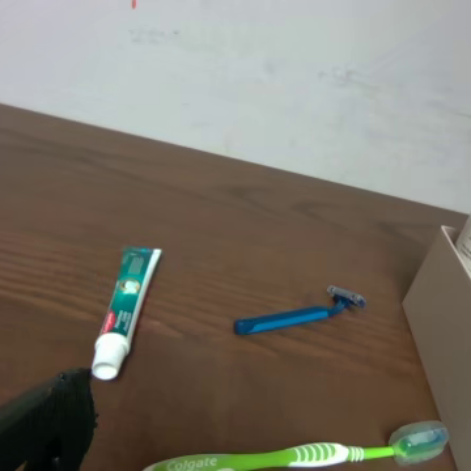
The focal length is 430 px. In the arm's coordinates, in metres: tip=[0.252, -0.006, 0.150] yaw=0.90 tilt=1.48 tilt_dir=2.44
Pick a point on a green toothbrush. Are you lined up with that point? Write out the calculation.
Green toothbrush: at (420, 438)
Going straight down, the gripper lands: below the picture
Offset right in the picture ≈ 0.127 m
Offset up in the picture ≈ 0.097 m
Picture right, in the arm's axes = (cos(yaw), sin(yaw)) = (cos(0.90), sin(0.90)) = (0.622, 0.783)
Picture up, in the arm's axes = (-sin(yaw), cos(yaw)) = (-0.783, 0.622)
Move = offset right × picture right + offset up × picture up = 0.127 × (0.622, 0.783) + 0.097 × (-0.783, 0.622) = (0.003, 0.160) m
Goal = tip + move = (0.252, -0.006) + (0.003, 0.160) = (0.255, 0.154) m
Length of the move = √(0.003² + 0.160²) = 0.160 m
Lined up (within 0.02 m)? 0.160 ≥ 0.02, so no
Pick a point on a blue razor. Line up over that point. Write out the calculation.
Blue razor: at (275, 321)
Going straight down, the gripper lands: below the picture
Offset right in the picture ≈ 0.033 m
Offset up in the picture ≈ 0.191 m
Picture right, in the arm's axes = (cos(yaw), sin(yaw)) = (cos(0.90), sin(0.90)) = (0.622, 0.783)
Picture up, in the arm's axes = (-sin(yaw), cos(yaw)) = (-0.783, 0.622)
Move = offset right × picture right + offset up × picture up = 0.033 × (0.622, 0.783) + 0.191 × (-0.783, 0.622) = (-0.129, 0.145) m
Goal = tip + move = (0.252, -0.006) + (-0.129, 0.145) = (0.123, 0.139) m
Length of the move = √((-0.129)² + 0.145²) = 0.194 m
Lined up to begin with (within 0.02 m)? 0.194 ≥ 0.02, so no
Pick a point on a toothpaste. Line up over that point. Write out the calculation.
Toothpaste: at (141, 257)
Going straight down, the gripper lands: below the picture
Offset right in the picture ≈ -0.085 m
Offset up in the picture ≈ 0.230 m
Picture right, in the arm's axes = (cos(yaw), sin(yaw)) = (cos(0.90), sin(0.90)) = (0.622, 0.783)
Picture up, in the arm's axes = (-sin(yaw), cos(yaw)) = (-0.783, 0.622)
Move = offset right × picture right + offset up × picture up = -0.085 × (0.622, 0.783) + 0.230 × (-0.783, 0.622) = (-0.233, 0.077) m
Goal = tip + move = (0.252, -0.006) + (-0.233, 0.077) = (0.019, 0.071) m
Length of the move = √((-0.233)² + 0.077²) = 0.245 m
Lined up to begin with (within 0.02 m)? 0.245 ≥ 0.02, so no
